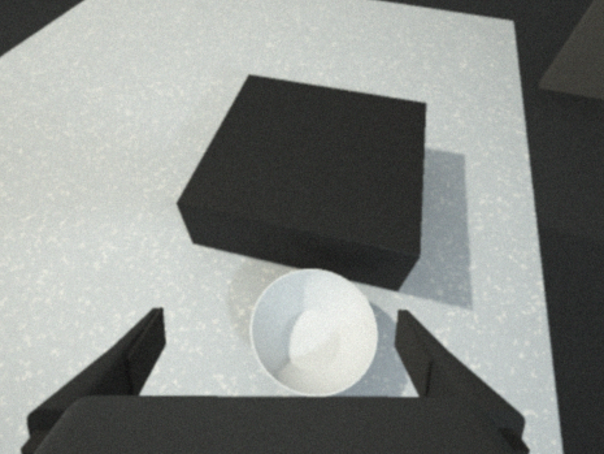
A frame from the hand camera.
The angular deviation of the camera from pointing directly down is 34°.
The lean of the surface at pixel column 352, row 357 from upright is 37°.
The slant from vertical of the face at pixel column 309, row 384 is 35°.
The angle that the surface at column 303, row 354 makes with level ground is 0°.
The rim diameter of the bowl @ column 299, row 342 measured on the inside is 4in.
